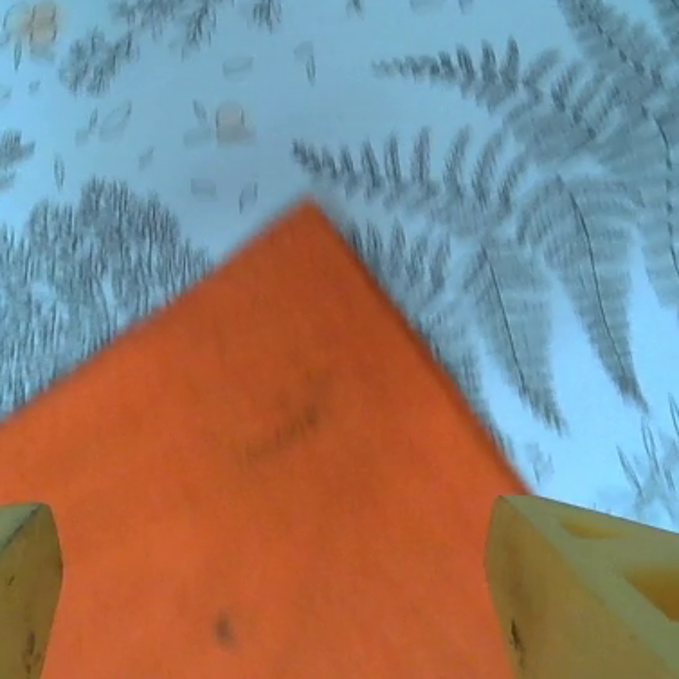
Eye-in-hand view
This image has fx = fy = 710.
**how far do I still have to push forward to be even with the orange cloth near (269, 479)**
6.2 cm in the pointing direction.

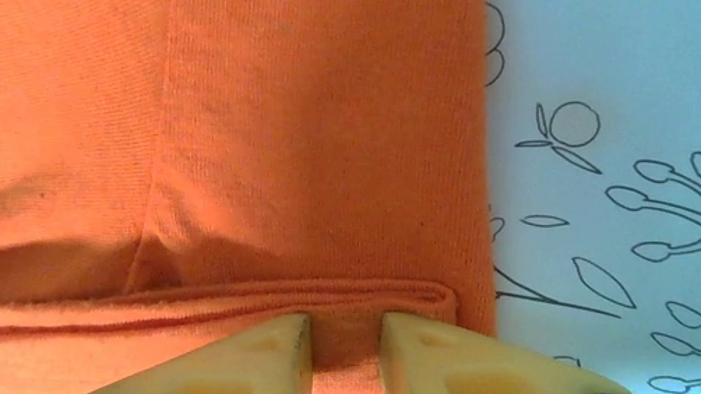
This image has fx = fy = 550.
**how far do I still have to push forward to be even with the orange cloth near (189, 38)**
2.4 cm in the pointing direction.

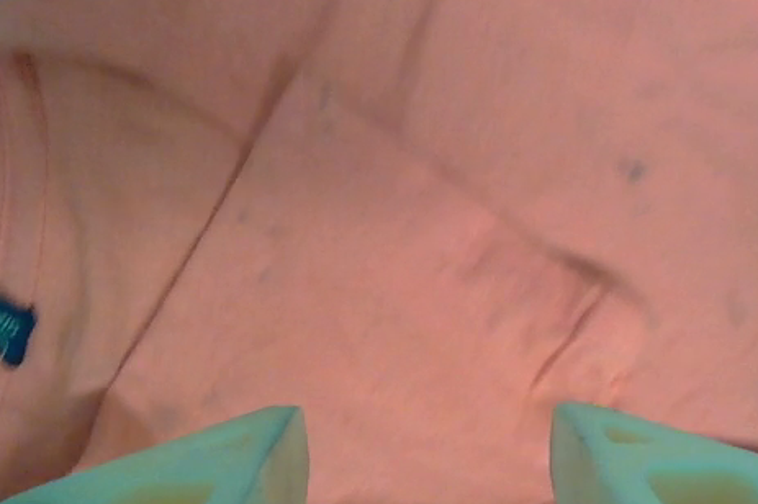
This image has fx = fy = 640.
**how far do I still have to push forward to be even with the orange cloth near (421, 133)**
14.8 cm in the pointing direction.

